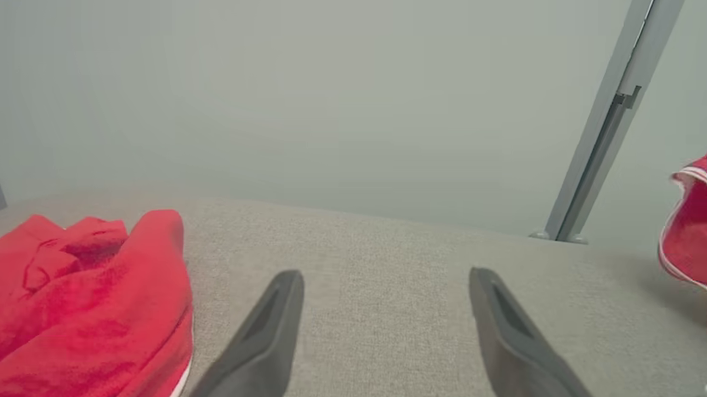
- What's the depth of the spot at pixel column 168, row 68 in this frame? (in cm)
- approx. 63.7 cm
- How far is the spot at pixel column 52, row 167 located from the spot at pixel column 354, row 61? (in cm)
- approx. 51.1 cm
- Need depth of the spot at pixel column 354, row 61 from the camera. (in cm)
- approx. 62.0 cm
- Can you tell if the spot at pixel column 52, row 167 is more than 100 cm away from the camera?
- no
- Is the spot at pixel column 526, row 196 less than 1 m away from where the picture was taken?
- yes
